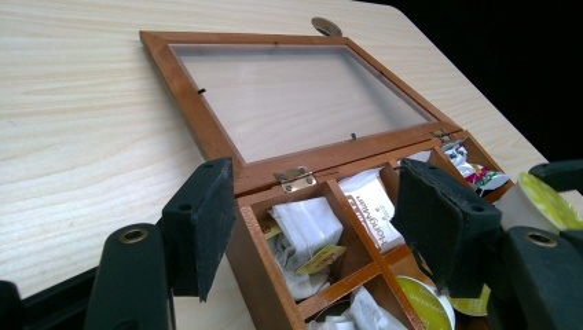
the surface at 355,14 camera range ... 50 cm
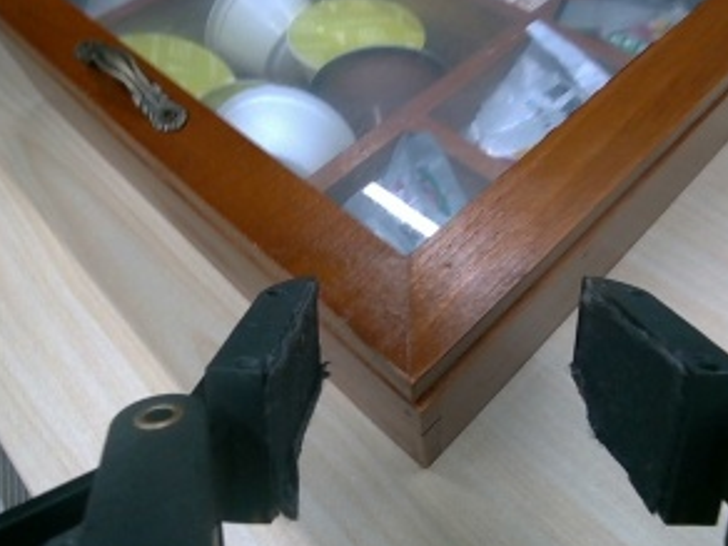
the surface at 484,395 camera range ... 15 cm
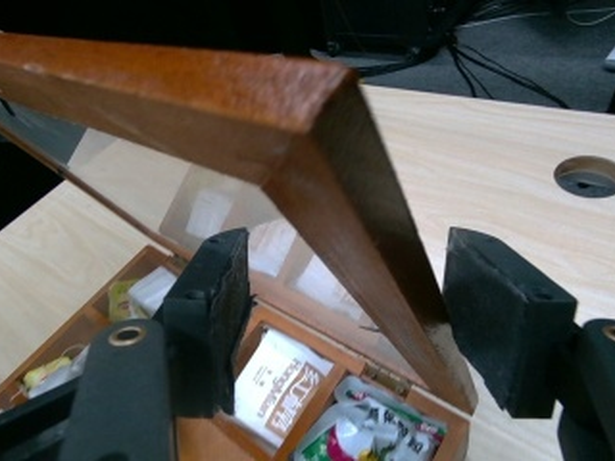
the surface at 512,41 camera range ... 161 cm
